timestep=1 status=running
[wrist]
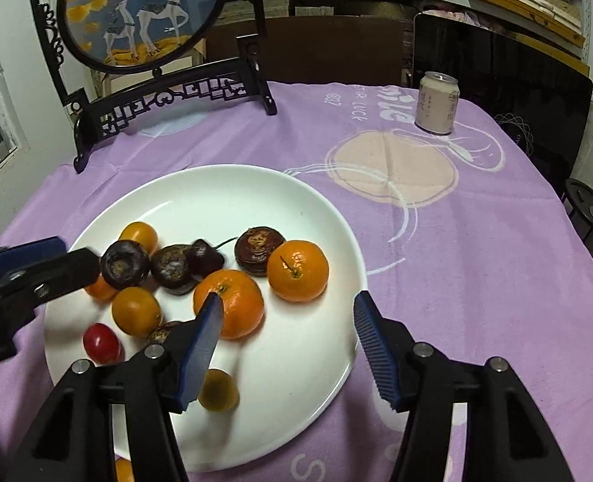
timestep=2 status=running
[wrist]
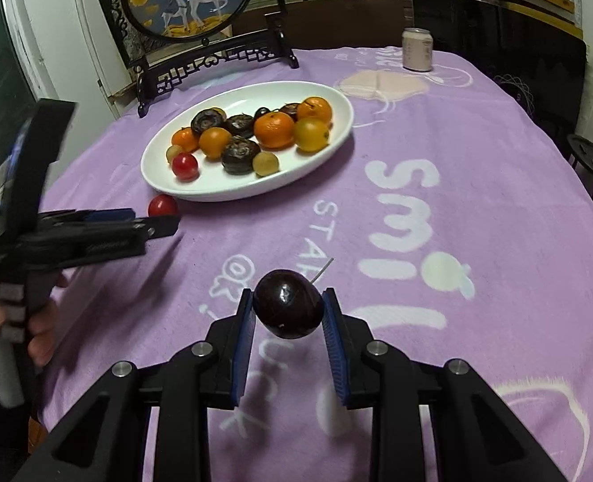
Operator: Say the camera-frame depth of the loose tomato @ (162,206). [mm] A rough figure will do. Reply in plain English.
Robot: The depth is 230 mm.
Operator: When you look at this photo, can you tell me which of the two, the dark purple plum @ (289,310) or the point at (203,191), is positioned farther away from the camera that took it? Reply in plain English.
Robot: the point at (203,191)
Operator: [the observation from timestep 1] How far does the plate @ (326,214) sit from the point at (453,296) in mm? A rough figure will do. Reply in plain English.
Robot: That's roughly 119 mm.
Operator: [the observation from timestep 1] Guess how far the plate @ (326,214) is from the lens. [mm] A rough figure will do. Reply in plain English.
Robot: About 206 mm from the camera.
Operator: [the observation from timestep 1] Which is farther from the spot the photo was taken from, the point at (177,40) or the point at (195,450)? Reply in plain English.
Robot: Probably the point at (177,40).
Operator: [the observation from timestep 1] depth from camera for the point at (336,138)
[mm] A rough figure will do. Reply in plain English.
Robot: I'd say 350 mm.
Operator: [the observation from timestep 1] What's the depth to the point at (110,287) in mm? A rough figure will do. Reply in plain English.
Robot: Its depth is about 177 mm.
